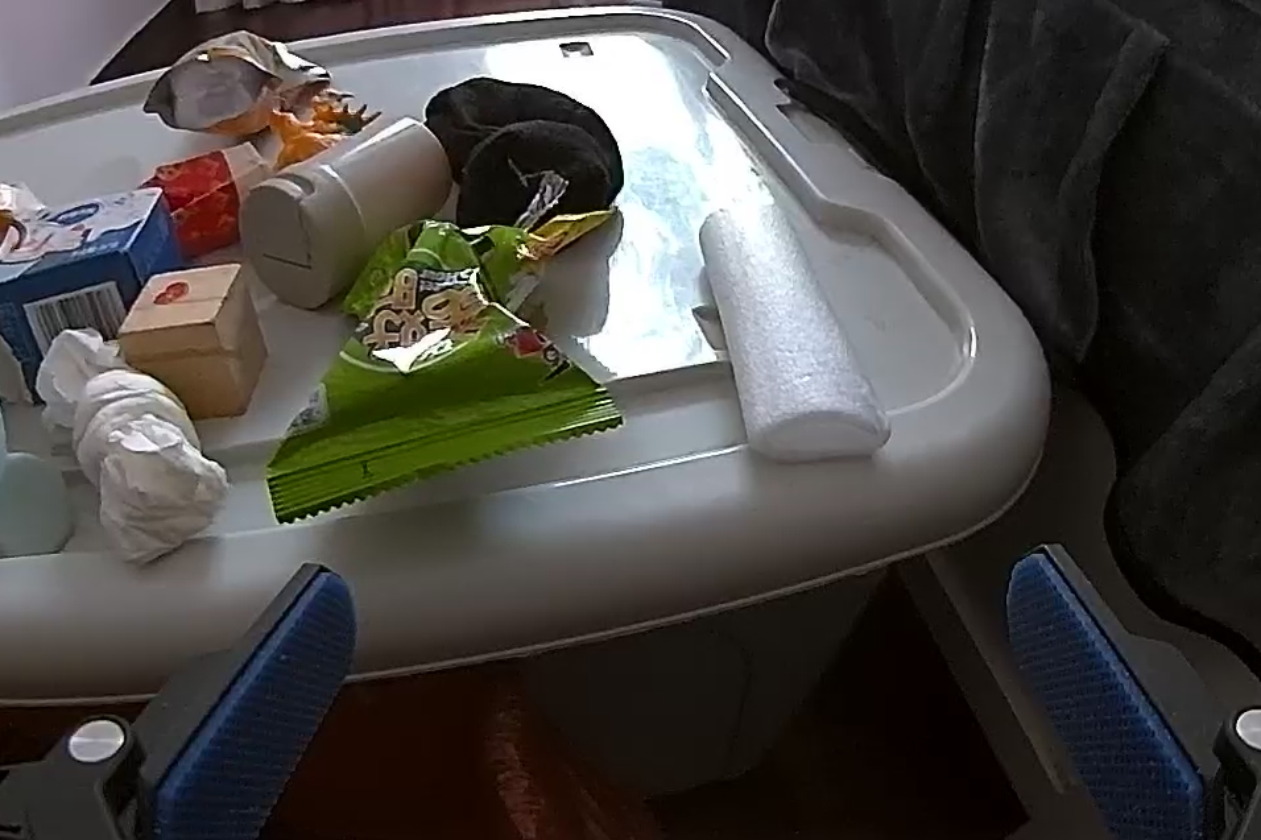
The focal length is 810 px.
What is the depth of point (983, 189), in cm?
30.8
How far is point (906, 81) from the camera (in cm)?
37.2
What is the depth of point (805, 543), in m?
0.20
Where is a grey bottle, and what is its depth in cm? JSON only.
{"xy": [339, 220], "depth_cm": 25.4}
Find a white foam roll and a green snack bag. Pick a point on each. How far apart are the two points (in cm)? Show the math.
White foam roll: at (788, 339), depth ~ 22.4 cm
Green snack bag: at (438, 379), depth ~ 17.3 cm
Difference in the image plane ~ 8.4 cm
Depth difference = 22.4 - 17.3 = 5.1 cm
Distance = sqrt(difference in the image plane**2 + depth difference**2) = sqrt(8.4**2 + 5.1**2) = 9.8 cm
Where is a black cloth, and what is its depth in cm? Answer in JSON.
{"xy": [530, 154], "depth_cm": 28.2}
